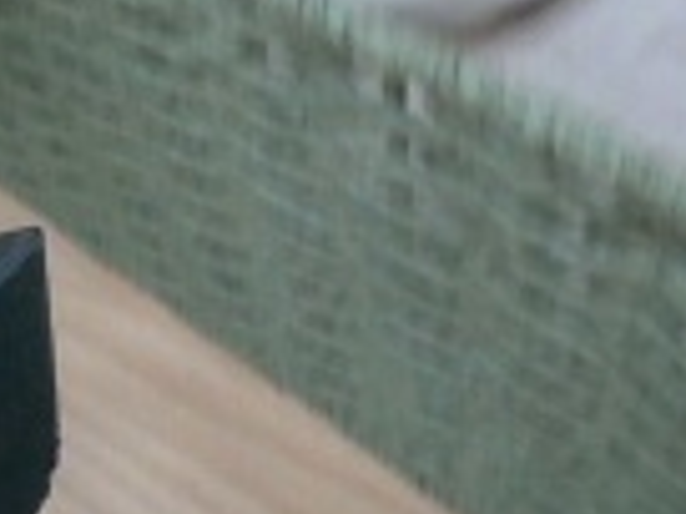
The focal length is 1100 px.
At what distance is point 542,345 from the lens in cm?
15.8

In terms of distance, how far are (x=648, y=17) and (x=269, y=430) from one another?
0.450 ft

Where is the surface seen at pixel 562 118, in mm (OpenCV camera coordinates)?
(26, -16, 128)

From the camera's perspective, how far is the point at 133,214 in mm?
239

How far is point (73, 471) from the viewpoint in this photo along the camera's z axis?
0.238 metres

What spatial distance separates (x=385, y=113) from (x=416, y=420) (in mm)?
78

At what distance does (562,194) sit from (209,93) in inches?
2.78

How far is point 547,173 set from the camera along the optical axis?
0.133m

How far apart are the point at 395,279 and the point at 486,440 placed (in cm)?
3.6

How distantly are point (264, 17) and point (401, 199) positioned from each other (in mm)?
32

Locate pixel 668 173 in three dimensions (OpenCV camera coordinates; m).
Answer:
(0.036, -0.009, 0.121)

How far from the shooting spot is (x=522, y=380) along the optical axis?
6.66 inches

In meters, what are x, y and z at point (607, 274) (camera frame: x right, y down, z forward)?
(0.033, 0.002, 0.137)

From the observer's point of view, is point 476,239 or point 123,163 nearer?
point 476,239

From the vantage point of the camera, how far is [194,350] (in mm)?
256

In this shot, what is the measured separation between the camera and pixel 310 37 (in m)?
0.149

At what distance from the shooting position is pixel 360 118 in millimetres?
153

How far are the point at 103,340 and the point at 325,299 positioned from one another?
8.0 centimetres

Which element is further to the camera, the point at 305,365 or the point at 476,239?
the point at 305,365

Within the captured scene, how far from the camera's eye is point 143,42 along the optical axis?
7.30 inches
